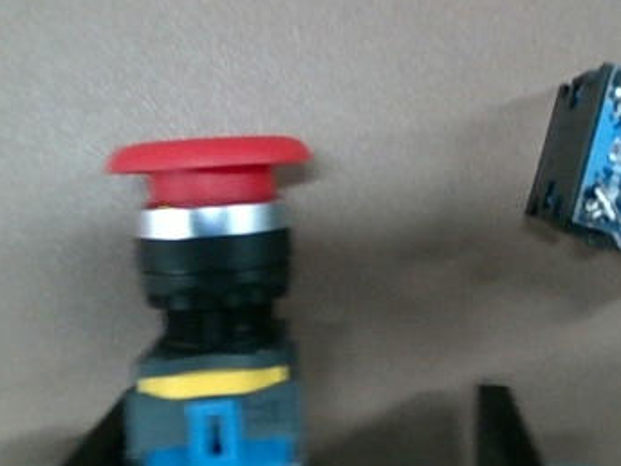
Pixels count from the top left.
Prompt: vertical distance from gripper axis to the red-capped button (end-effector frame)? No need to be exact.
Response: 61 millimeters up

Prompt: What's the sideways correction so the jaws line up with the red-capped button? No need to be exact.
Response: 19 millimeters to the left

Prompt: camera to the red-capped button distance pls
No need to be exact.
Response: 123 millimeters

